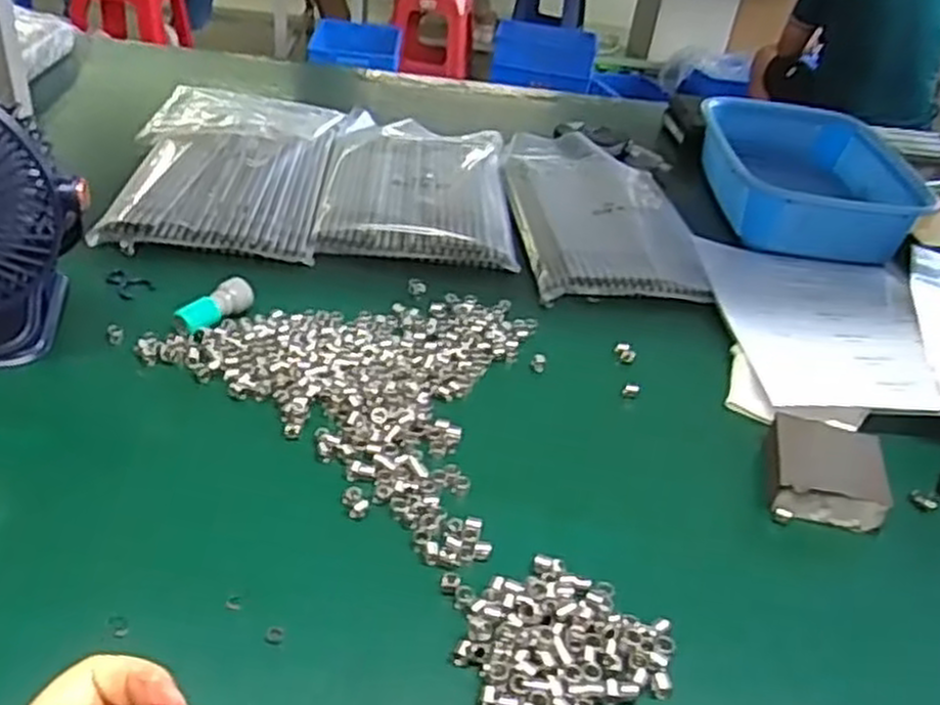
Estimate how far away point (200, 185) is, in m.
0.784
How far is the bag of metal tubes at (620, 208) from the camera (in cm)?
83.4
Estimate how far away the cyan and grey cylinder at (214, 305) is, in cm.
60.1
